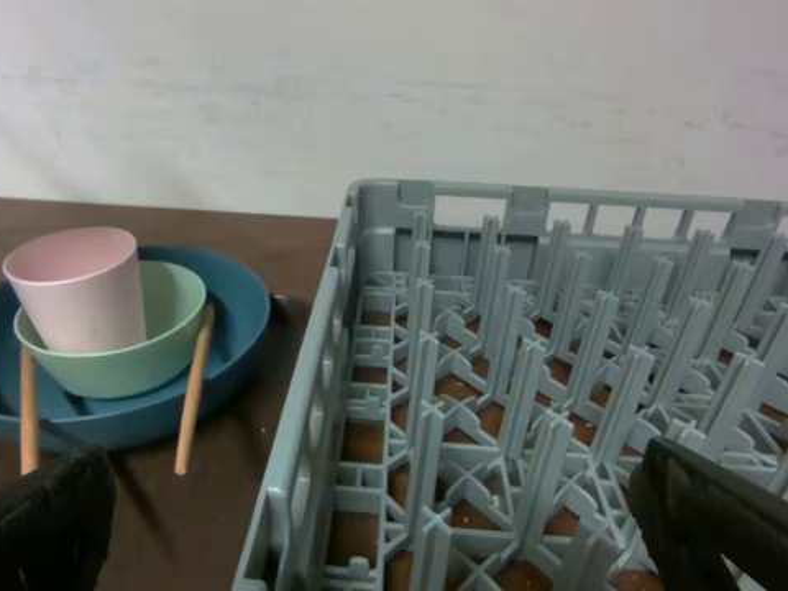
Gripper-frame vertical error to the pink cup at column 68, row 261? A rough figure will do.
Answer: Move the gripper 5 cm down.
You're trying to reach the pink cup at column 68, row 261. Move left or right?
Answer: That's left.
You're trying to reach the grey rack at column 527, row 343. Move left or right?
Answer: That's right.
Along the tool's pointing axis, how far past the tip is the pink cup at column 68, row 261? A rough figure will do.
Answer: 24 cm or so.
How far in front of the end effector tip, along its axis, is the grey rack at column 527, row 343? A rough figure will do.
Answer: About 16 cm.
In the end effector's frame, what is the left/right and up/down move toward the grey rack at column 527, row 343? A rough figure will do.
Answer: You'd move 8 cm right and 6 cm down.
